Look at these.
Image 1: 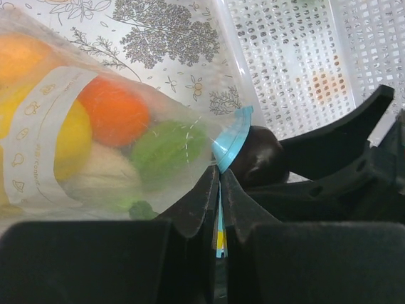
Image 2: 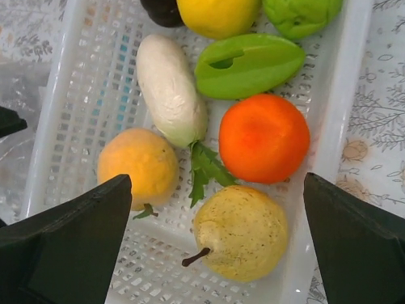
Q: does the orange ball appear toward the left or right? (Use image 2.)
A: right
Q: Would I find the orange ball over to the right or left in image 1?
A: left
